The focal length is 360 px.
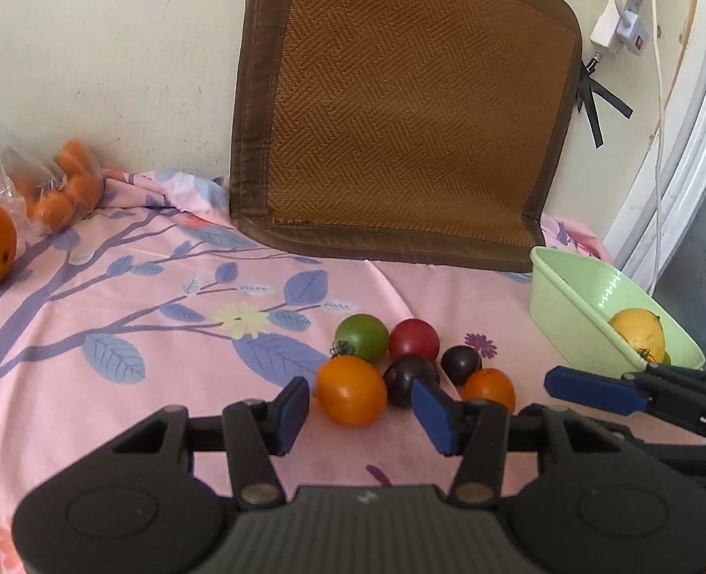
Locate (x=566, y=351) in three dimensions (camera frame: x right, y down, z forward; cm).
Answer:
(17.1, 5.1, 25.1)

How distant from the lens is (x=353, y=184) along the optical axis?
1.162 feet

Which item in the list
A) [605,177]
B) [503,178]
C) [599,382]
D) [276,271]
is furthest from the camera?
[605,177]

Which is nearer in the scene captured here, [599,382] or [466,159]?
[599,382]

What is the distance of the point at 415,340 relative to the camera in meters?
0.191

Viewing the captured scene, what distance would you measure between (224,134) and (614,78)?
20.77 inches

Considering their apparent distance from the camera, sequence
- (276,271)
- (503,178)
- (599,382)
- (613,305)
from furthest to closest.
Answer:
(503,178) → (613,305) → (276,271) → (599,382)

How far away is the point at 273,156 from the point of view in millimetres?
325

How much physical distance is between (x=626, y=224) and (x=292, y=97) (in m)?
0.600

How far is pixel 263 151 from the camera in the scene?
32.0 cm

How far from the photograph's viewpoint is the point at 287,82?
0.287 meters

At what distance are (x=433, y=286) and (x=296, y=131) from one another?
0.625 feet

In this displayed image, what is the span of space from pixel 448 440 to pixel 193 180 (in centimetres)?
30.3

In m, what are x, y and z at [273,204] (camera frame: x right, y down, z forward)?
(-0.076, -0.079, 0.338)

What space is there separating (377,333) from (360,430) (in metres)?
0.052

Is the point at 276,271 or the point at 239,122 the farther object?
the point at 239,122

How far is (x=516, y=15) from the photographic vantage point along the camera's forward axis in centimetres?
27.4

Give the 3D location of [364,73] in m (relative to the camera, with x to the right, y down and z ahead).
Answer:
(0.009, -0.199, 0.297)

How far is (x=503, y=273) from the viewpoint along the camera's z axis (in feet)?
1.188

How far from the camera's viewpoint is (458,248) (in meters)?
0.360

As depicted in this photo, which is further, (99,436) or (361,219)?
(361,219)

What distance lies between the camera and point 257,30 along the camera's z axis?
249mm

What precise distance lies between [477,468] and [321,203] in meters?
0.317
